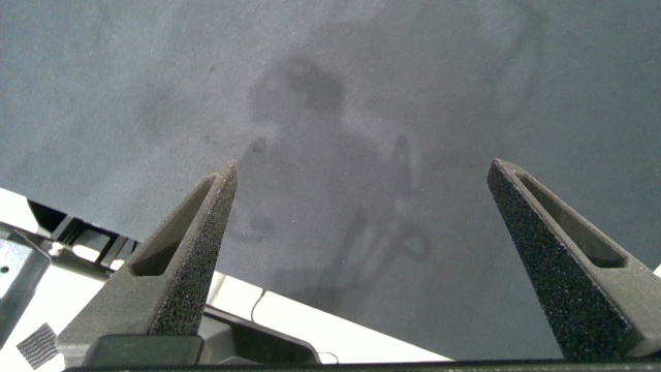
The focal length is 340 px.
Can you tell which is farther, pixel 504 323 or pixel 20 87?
pixel 504 323

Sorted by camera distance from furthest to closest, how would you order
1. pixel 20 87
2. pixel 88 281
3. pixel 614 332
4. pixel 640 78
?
pixel 88 281
pixel 640 78
pixel 20 87
pixel 614 332

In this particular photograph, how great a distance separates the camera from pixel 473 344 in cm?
30.4

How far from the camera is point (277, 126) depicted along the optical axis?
0.23 m

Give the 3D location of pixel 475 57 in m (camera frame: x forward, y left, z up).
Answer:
(0.228, -0.096, 0.088)

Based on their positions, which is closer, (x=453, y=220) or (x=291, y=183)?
(x=291, y=183)

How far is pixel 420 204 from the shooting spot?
25.8cm

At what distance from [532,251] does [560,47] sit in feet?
0.66

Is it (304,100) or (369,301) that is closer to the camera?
(304,100)

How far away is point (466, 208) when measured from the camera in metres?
0.26

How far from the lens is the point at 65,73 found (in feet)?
0.69

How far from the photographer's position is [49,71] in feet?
0.69

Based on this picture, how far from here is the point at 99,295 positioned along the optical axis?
7.0 centimetres

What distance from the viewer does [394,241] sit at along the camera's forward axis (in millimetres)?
266

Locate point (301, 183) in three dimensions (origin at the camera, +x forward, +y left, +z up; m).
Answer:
(0.246, 0.025, 0.002)

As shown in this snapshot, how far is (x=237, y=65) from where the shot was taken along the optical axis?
21.7 cm

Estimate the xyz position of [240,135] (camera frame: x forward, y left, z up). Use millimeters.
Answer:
(231, 65, 35)

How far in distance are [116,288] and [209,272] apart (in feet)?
0.09

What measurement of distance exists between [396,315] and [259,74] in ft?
0.73

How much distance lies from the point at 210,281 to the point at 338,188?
0.16 m

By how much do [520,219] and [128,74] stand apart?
9.21 inches

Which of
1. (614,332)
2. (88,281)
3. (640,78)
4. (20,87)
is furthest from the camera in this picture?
(88,281)

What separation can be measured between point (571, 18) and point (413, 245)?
0.634 ft
